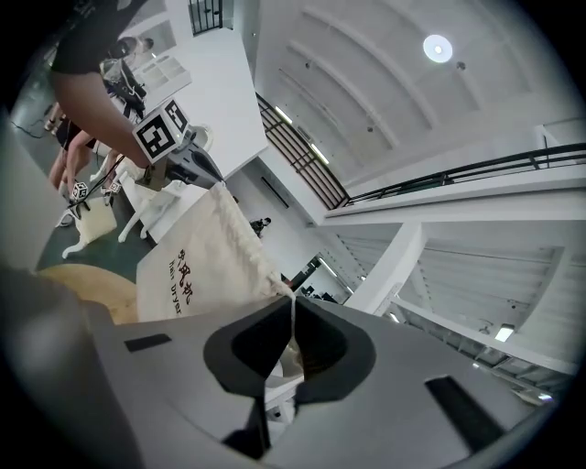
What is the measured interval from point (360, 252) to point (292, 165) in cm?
277.2

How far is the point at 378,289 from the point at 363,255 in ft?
8.154

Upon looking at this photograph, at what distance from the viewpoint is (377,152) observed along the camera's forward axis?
4.212 meters

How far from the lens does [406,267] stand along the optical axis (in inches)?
40.34

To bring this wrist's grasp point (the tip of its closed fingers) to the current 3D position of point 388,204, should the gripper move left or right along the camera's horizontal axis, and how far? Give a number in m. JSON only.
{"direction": "right", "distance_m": 1.245}

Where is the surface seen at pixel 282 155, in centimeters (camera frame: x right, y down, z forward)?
(-34.0, -188.6, 329.3)

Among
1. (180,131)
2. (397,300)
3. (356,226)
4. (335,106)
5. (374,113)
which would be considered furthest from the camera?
(335,106)

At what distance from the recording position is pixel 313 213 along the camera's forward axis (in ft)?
11.177

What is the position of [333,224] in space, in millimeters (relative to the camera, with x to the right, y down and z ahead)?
(781, -87, 2796)

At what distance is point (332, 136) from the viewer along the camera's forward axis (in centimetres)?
513.0

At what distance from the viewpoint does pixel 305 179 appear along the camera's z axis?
344.8cm

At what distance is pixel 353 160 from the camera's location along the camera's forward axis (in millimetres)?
5289

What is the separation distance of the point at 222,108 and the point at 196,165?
2126 mm

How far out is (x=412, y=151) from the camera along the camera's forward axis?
103.85 inches

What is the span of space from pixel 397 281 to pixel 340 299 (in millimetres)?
6547

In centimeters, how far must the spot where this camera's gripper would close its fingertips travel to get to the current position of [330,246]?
479.9

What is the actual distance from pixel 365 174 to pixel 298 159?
243.8 centimetres

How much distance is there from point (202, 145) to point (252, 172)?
276.5cm

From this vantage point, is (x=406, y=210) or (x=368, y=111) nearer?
(x=406, y=210)

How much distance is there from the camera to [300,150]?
11.185 ft

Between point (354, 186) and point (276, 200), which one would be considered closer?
point (276, 200)

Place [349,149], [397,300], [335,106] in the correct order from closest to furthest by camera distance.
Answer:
[397,300] → [335,106] → [349,149]

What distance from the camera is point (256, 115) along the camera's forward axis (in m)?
1.577

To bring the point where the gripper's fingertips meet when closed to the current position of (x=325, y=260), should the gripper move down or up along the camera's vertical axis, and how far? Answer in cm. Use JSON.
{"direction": "down", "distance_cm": 126.9}

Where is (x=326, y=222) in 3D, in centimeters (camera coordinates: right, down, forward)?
(73.0, -16.7, 325.5)

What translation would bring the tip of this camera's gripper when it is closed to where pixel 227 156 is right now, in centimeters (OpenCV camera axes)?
(-85.5, -97.5, 142.9)
